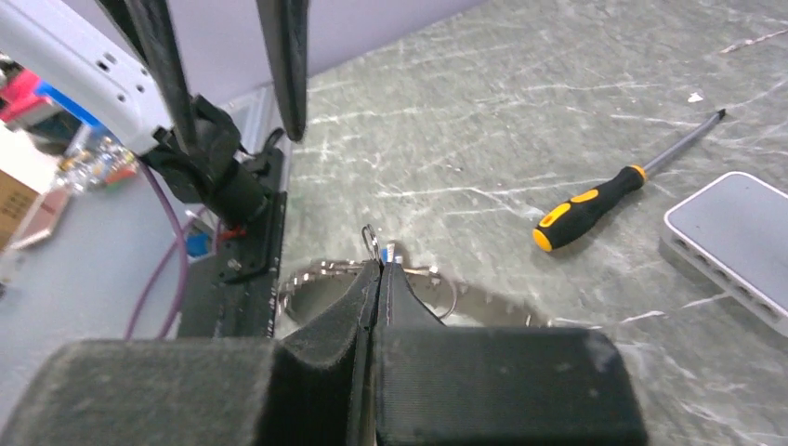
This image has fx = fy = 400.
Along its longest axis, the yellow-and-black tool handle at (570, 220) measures 4.1 in.
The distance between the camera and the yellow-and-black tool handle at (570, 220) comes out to 12.2 in.
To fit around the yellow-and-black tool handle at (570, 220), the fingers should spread 0.9 in.
